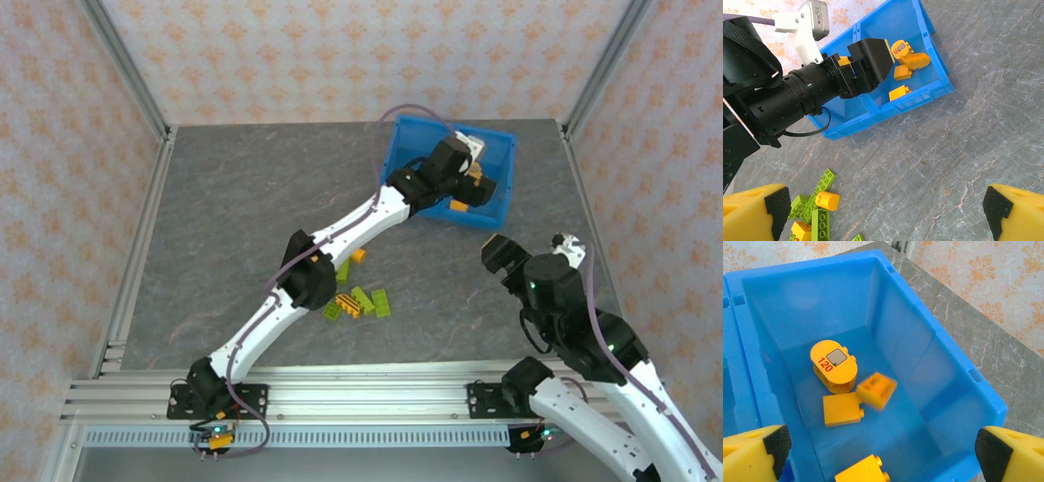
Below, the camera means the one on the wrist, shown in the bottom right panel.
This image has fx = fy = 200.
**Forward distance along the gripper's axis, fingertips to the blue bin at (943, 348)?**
8.5 centimeters

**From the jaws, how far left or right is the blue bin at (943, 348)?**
5.0 centimeters to the right

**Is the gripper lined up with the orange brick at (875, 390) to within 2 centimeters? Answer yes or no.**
no

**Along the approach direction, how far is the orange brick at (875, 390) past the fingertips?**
10.9 centimeters

